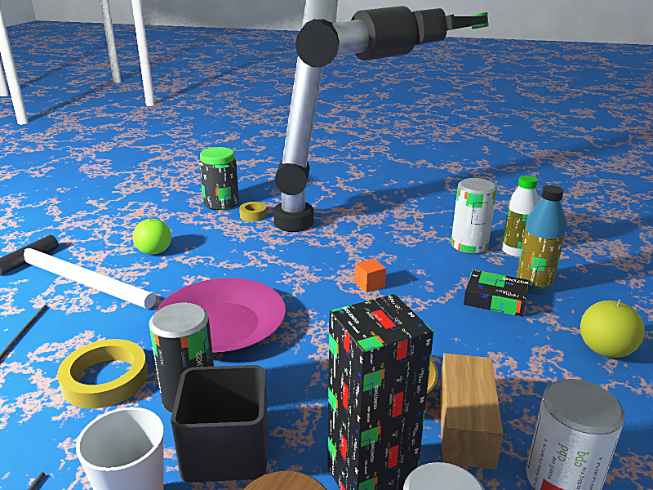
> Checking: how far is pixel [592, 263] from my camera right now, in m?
about 1.031m
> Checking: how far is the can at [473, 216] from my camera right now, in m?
about 1.018m
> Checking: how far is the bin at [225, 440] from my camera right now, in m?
about 0.596m
